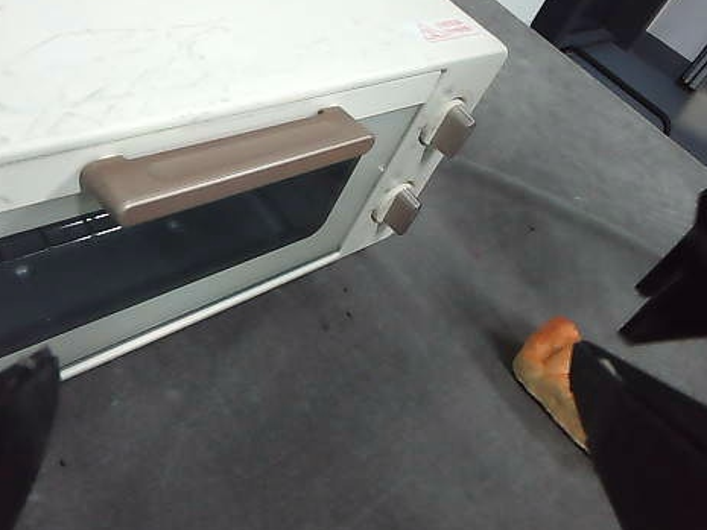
(1) Would moving right or moving left take the gripper toward the golden-orange bread?
Solution: Right
(2) Compared with the beige handle, is the golden-orange bread down or up in the picture?
Solution: Down
(3) Answer right or left: where is the beige handle relative to the golden-orange bread in the photo?
Solution: Left
(4) Is the beige handle supposed to come closer to the camera or go farther from the camera to get to the golden-orange bread?
Solution: Farther
